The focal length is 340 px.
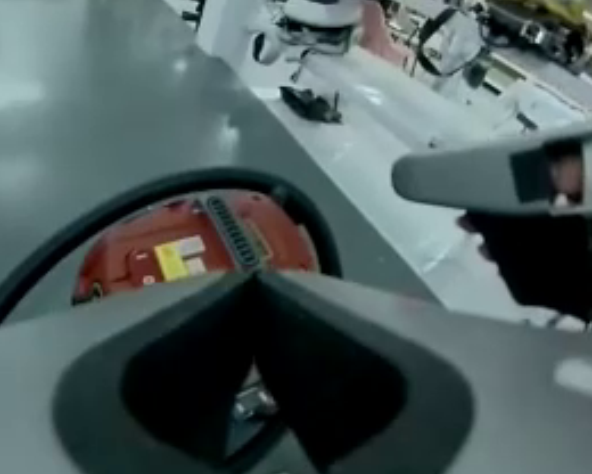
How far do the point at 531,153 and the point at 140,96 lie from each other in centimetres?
144.2

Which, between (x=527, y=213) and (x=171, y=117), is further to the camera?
(x=171, y=117)

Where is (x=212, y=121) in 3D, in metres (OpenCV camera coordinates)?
(-0.337, -0.455, 1.318)

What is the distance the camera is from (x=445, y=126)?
47.42 inches

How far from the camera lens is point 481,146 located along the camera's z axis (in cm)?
12.6

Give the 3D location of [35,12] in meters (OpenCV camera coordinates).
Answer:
(-1.554, -1.195, 1.357)

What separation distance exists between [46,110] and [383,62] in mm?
1583

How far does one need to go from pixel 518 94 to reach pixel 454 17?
2894 millimetres

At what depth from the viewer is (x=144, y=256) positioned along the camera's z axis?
1.298 ft

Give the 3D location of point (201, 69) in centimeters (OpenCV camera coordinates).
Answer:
(-48.7, -84.5, 157.8)

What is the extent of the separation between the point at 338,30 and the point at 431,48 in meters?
0.62

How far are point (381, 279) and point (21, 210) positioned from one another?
104.3cm

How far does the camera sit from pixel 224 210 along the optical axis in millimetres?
419

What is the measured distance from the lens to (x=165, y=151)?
110.7 centimetres

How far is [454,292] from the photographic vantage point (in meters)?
1.37

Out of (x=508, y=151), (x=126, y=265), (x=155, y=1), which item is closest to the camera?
(x=508, y=151)

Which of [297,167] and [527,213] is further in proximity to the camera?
[297,167]

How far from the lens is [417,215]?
165.2 cm

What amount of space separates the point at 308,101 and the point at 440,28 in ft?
3.48

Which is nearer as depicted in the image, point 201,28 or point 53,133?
point 53,133

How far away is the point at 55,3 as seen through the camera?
1.51 m

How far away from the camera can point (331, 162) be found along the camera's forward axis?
1687 millimetres

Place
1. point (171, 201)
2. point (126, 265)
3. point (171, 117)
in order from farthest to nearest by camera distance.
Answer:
point (171, 117)
point (171, 201)
point (126, 265)
